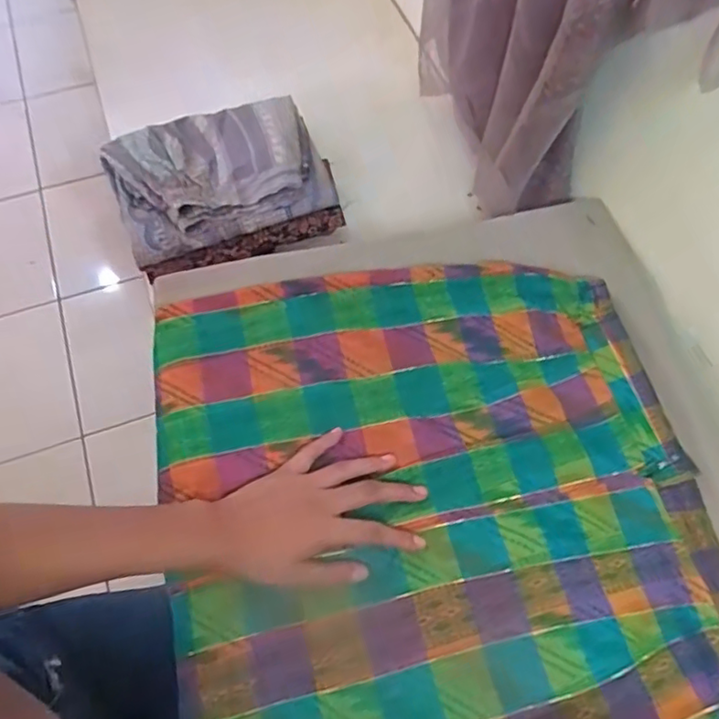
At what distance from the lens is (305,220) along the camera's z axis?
73.7 cm

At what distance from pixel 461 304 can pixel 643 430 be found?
19.4 cm

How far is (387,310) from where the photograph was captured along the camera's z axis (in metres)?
0.57

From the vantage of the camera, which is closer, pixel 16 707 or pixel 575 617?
pixel 16 707

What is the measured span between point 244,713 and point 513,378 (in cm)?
34.1

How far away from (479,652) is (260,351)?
0.31 meters

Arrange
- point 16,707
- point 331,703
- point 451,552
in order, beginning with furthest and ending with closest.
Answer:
point 451,552
point 331,703
point 16,707

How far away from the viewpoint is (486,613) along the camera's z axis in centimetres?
45.6

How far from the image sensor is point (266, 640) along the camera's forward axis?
1.460 ft

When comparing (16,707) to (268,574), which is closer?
(16,707)

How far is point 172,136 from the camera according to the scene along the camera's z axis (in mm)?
755

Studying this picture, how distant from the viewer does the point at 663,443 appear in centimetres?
50.8

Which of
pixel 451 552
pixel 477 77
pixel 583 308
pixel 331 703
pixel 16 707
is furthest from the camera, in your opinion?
pixel 477 77

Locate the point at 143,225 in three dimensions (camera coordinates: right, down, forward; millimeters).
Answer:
(-254, -157, 703)

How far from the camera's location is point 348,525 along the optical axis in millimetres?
472

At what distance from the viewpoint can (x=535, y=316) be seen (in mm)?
561

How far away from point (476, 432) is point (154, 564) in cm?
28.0

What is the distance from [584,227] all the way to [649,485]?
0.901ft

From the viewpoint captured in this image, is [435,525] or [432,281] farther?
[432,281]

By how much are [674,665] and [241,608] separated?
325mm

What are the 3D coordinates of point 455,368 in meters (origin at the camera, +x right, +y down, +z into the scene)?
(0.086, 0.008, 0.539)

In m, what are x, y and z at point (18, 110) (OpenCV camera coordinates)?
(-1.280, -0.936, 2.248)

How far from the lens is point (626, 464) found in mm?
504
